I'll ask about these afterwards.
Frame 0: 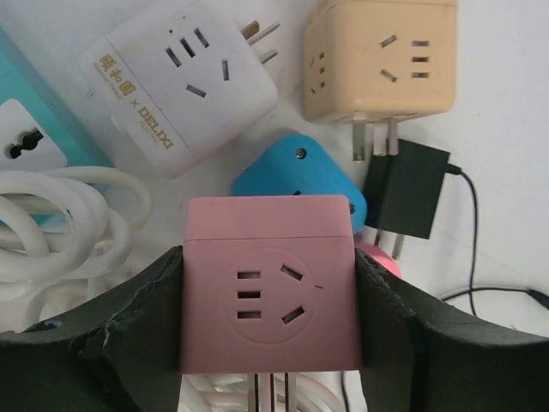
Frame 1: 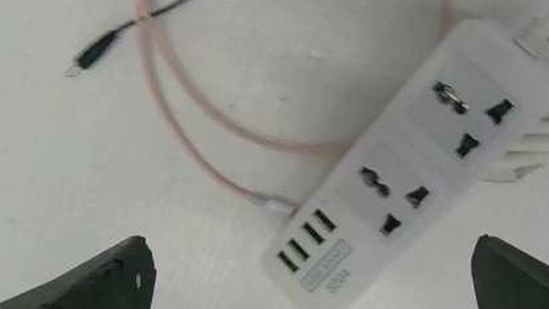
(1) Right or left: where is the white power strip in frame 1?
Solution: Right.
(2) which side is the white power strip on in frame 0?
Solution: Left.
